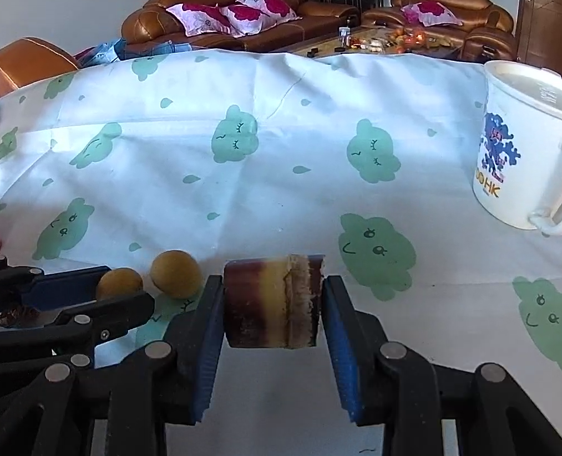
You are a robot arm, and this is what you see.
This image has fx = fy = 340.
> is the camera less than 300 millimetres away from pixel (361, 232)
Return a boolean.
True
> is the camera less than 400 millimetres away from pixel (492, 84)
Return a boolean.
True
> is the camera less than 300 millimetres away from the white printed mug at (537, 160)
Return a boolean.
True
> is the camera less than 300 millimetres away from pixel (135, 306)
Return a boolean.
True
